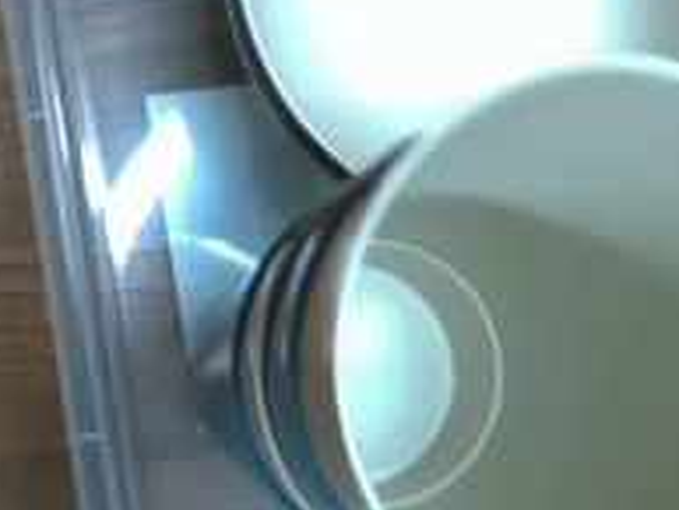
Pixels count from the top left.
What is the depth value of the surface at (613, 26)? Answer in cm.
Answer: 42.2 cm
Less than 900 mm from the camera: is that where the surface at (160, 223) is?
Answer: Yes
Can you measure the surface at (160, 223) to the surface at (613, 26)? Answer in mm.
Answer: 178 mm
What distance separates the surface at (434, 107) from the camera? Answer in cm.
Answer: 42.3 cm
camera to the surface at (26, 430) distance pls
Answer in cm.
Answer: 40.8 cm
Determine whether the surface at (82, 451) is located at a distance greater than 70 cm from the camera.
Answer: No
